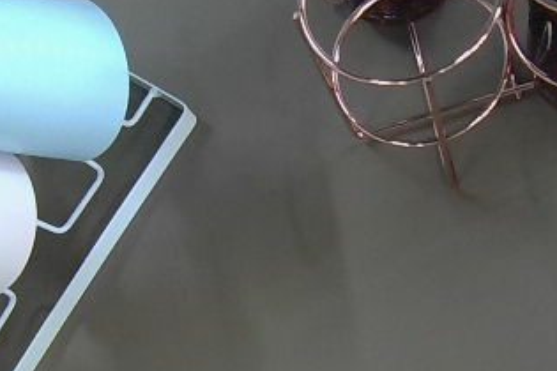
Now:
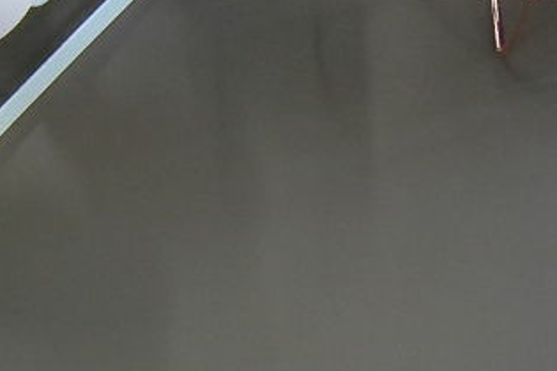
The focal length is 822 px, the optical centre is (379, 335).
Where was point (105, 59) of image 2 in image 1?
[123, 261]
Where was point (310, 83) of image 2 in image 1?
[290, 246]
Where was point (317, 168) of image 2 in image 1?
[305, 319]
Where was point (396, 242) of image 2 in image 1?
out of view
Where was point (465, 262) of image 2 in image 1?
out of view
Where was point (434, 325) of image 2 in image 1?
out of view
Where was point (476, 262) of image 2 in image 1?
out of view
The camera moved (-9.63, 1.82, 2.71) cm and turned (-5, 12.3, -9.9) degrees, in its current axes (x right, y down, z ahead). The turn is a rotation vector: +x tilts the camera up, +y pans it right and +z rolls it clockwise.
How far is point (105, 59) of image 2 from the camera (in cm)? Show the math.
In image 1: (123, 261)
Lens distortion: small
Corrected for the turn = (123, 261) rotated by (5, -12.3, 9.9) degrees = (-67, 113)
Disparity in x = -67 - 105 = -172 px
Pixels from centre = -67 - 379 = -446 px
Depth = (focal length * move right - pixels from centre * move ahead) / disparity = (822 * (-9.63) - (-446) * 2.71) / (-172) = (-7915.86 - (-1208.66)) / (-172) = -6707.2 / (-172) = 39.0 cm
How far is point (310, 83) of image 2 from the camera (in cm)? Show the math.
In image 1: (290, 246)
Lens distortion: small
Corrected for the turn = (290, 246) rotated by (5, -12.3, 9.9) degrees = (127, 136)
Disparity in x = 127 - 310 = -183 px
Pixels from centre = 127 - 379 = -252 px
Depth = (focal length * move right - pixels from centre * move ahead) / disparity = (822 * (-9.63) - (-252) * 2.71) / (-183) = (-7915.86 - (-682.92)) / (-183) = -7232.94 / (-183) = 39.5 cm
